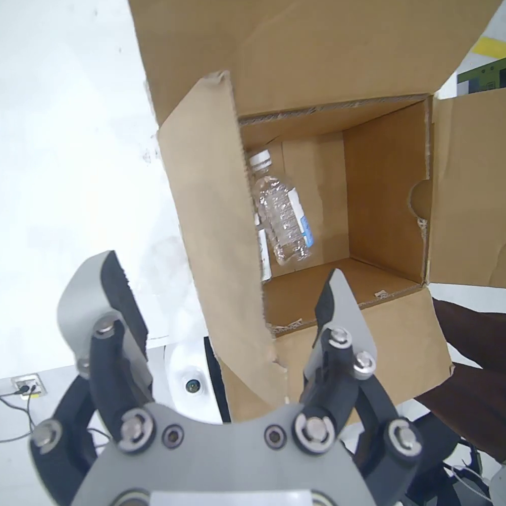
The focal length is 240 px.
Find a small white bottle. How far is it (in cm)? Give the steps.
Position in the image: (284, 220)
Opposite edges: (259, 152), (297, 259)
Apparent size = sqrt((297 - 259)^2 + (259 - 152)^2) = 114 px
True size ≈ 16.9 cm
Depth = focal length * true size / apparent size = 240 * 16.9 / 114 = 35.6 cm
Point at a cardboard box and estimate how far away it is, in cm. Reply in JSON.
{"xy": [414, 191], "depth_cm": 30.5}
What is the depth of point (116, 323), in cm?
9.0
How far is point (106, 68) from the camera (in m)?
0.309
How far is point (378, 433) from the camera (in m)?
0.073
